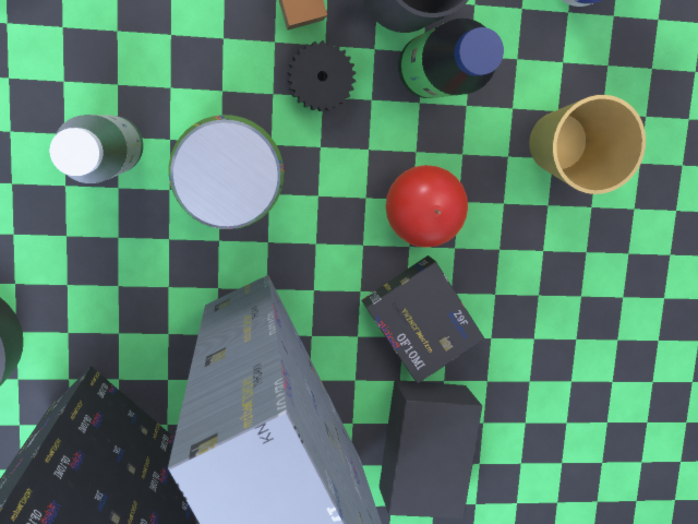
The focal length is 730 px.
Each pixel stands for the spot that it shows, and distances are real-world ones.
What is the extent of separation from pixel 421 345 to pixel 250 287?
6.16 inches

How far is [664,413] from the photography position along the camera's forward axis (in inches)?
28.23

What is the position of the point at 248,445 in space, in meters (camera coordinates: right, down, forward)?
(-0.047, 0.086, 0.340)

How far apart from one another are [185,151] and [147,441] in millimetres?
265

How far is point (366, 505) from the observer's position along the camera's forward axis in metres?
0.516

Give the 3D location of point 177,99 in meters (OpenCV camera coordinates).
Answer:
(-0.141, -0.133, 0.600)

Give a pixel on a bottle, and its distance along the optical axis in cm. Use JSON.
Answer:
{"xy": [450, 59], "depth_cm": 49.9}

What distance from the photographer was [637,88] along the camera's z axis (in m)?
0.651

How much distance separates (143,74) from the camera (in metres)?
0.592

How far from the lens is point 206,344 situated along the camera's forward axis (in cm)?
51.0

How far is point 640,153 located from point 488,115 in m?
0.131

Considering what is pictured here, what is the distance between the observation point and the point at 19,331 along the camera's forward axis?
61.0 cm

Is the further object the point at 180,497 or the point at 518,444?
the point at 518,444

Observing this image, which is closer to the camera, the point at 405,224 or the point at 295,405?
the point at 295,405

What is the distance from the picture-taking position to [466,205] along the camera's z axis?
598 millimetres

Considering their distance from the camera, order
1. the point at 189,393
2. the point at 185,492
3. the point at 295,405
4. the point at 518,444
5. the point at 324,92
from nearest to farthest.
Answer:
the point at 185,492 → the point at 295,405 → the point at 189,393 → the point at 324,92 → the point at 518,444

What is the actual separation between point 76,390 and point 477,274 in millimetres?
354

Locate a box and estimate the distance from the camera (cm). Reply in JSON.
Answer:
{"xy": [423, 319], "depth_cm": 63.3}

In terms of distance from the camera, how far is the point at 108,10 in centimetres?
58.0
